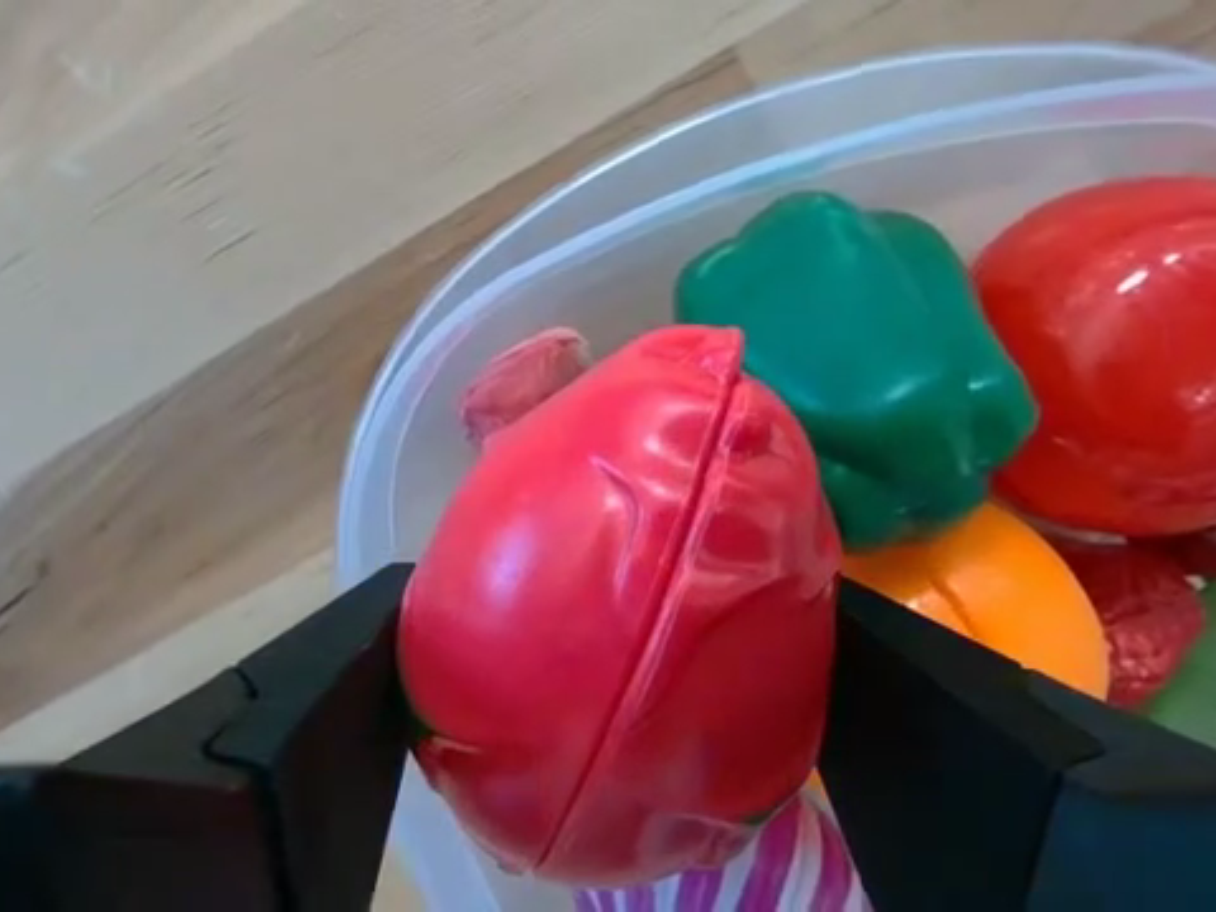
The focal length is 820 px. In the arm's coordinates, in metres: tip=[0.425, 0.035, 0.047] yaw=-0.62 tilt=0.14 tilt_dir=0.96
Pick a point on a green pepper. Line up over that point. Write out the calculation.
Green pepper: at (870, 355)
Where the gripper would land: (618, 606)
Offset right in the picture ≈ 0.031 m
Offset up in the picture ≈ 0.033 m
Picture right, in the arm's axes = (cos(yaw), sin(yaw)) = (cos(-0.62), sin(-0.62)) = (0.814, -0.581)
Picture up, in the arm's axes = (-sin(yaw), cos(yaw)) = (0.581, 0.814)
Move = offset right * picture right + offset up * picture up = 0.031 * (0.814, -0.581) + 0.033 * (0.581, 0.814) = (0.044, 0.009) m
New position = tip + move = (0.425, 0.035) + (0.044, 0.009) = (0.469, 0.044) m
Length of the move = sqrt(0.044^2 + 0.009^2) = 0.045 m
Lined up before the move (within 0.02 m)? 0.045 >= 0.02, so no
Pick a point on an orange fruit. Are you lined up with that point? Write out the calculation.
Orange fruit: at (984, 596)
Where the gripper would land: (618, 606)
Offset right in the picture ≈ 0.050 m
Offset up in the picture ≈ 0.000 m
Picture right, in the arm's axes = (cos(yaw), sin(yaw)) = (cos(-0.62), sin(-0.62)) = (0.814, -0.581)
Picture up, in the arm's axes = (-sin(yaw), cos(yaw)) = (0.581, 0.814)
Move = offset right * picture right + offset up * picture up = 0.050 * (0.814, -0.581) + 0.000 * (0.581, 0.814) = (0.041, -0.029) m
New position = tip + move = (0.425, 0.035) + (0.041, -0.029) = (0.466, 0.006) m
Length of the move = sqrt(0.041^2 + (-0.029)^2) = 0.050 m
Lined up (within 0.02 m)? 0.050 >= 0.02, so no
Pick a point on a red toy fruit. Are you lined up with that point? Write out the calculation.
Red toy fruit: at (629, 609)
Where the gripper would land: (618, 606)
Offset right in the picture ≈ -0.002 m
Offset up in the picture ≈ 0.013 m
Picture right, in the arm's axes = (cos(yaw), sin(yaw)) = (cos(-0.62), sin(-0.62)) = (0.814, -0.581)
Picture up, in the arm's axes = (-sin(yaw), cos(yaw)) = (0.581, 0.814)
Move = offset right * picture right + offset up * picture up = -0.002 * (0.814, -0.581) + 0.013 * (0.581, 0.814) = (0.006, 0.012) m
New position = tip + move = (0.425, 0.035) + (0.006, 0.012) = (0.431, 0.047) m
Length of the move = sqrt(0.006^2 + 0.012^2) = 0.013 m
Lined up (within 0.02 m)? 0.013 < 0.02, so yes
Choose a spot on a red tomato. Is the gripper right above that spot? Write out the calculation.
Red tomato: at (1171, 343)
Where the gripper would land: (618, 606)
Offset right in the picture ≈ 0.072 m
Offset up in the picture ≈ 0.035 m
Picture right, in the arm's axes = (cos(yaw), sin(yaw)) = (cos(-0.62), sin(-0.62)) = (0.814, -0.581)
Picture up, in the arm's axes = (-sin(yaw), cos(yaw)) = (0.581, 0.814)
Move = offset right * picture right + offset up * picture up = 0.072 * (0.814, -0.581) + 0.035 * (0.581, 0.814) = (0.079, -0.013) m
New position = tip + move = (0.425, 0.035) + (0.079, -0.013) = (0.504, 0.022) m
Length of the move = sqrt(0.079^2 + (-0.013)^2) = 0.080 m
Lined up (within 0.02 m)? 0.080 >= 0.02, so no
